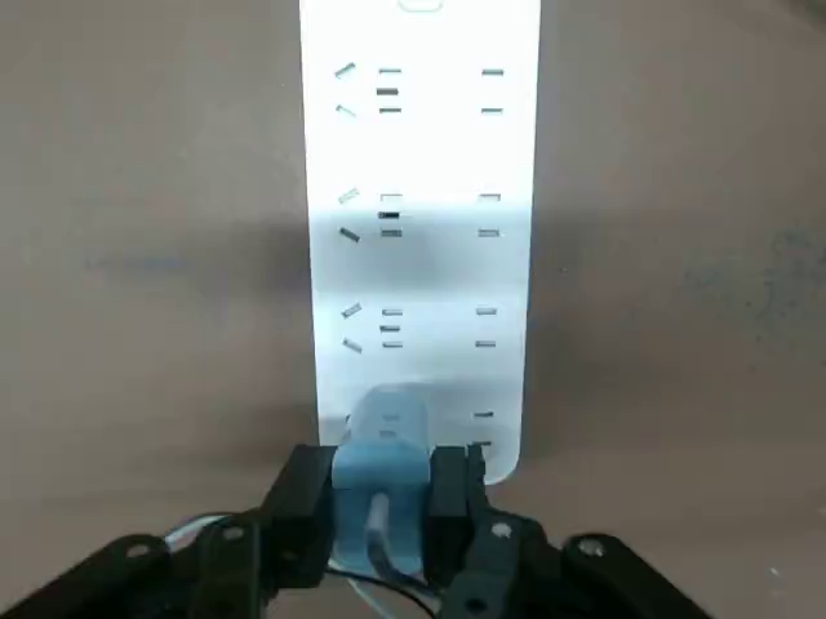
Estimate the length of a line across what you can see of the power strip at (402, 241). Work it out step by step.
Physical size ≈ 8.0 cm
Edges: (310, 241), (529, 241)
Size in pixels = 529 - 310 = 219 px
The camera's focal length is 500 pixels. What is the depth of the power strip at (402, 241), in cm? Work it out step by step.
Distance from the camera = focal length * physical size / size in pixels = 500 * 8.0 / 219 = 18.3 cm
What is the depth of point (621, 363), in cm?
21.5
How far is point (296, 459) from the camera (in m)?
0.131
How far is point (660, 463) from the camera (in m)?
0.227
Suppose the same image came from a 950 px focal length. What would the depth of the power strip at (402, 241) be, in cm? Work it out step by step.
Distance from the camera = focal length * physical size / size in pixels = 950 * 8.0 / 219 = 34.7 cm
